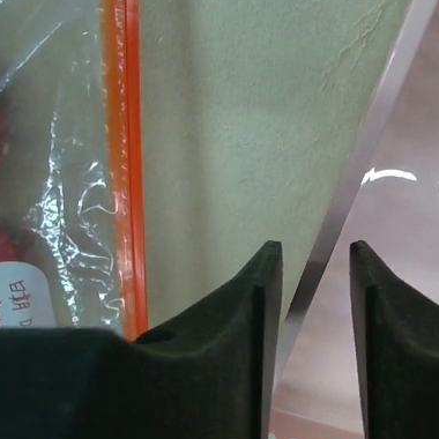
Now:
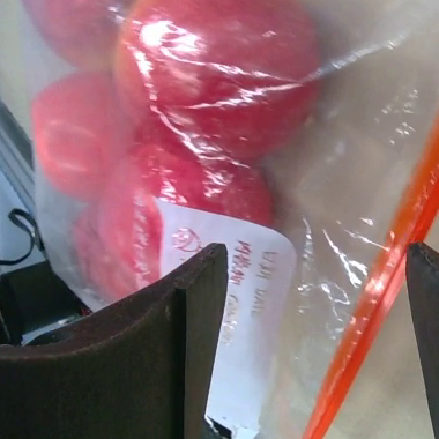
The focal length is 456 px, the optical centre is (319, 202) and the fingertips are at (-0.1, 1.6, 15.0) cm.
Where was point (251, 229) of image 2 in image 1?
out of view
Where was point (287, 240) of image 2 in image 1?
[27, 265]
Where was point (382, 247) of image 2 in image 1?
[114, 229]
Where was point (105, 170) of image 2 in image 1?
out of view
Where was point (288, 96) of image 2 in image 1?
out of view
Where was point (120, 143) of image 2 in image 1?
out of view
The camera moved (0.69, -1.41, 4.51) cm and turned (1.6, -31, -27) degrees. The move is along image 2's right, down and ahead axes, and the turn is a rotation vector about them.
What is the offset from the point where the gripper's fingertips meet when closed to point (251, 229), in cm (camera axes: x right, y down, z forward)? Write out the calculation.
In image 1: out of view, so can't triangulate
Depth: about 16.3 cm
Right of the camera = (x - centre x) * depth / focal length = (251 - 319) * 16.3 / 456 = -2.4 cm
Down from the camera = (y - centre y) * depth / focal length = (229 - 202) * 16.3 / 456 = 1.0 cm
Offset = (right, down, depth) - fingertips = (-2.4, 1.0, 16.3) - (-0.1, 1.6, 15.0) = (-2.3, -0.6, 1.3) cm
Would the fingertips close on that exact spot? maybe
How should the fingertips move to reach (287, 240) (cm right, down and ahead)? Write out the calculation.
In image 1: (27, 265)
Lens distortion: small
With the camera's turn undone = (27, 265) rotated by (-1.6, 31, 27) degrees = (298, 202)
Disparity in y = 202 - 240 = -38 px
Pixels from centre = 202 - 202 = 0 px
Depth = (focal length * move down - pixels from centre * move ahead) / disparity = (456 * (-1.41) - 0 * 4.51) / (-38) = (-642.96 - 0) / (-38) = -642.96 / (-38) = 16.9 cm
Right of the camera = (x - centre x) * depth / focal length = (287 - 319) * 16.9 / 456 = -1.2 cm
Down from the camera = (y - centre y) * depth / focal length = (240 - 202) * 16.9 / 456 = 1.4 cm
Offset = (right, down, depth) - fingertips = (-1.2, 1.4, 16.9) - (-0.1, 1.6, 15.0) = (-1.1, -0.2, 1.9) cm
Would the fingertips close on that exact spot? maybe
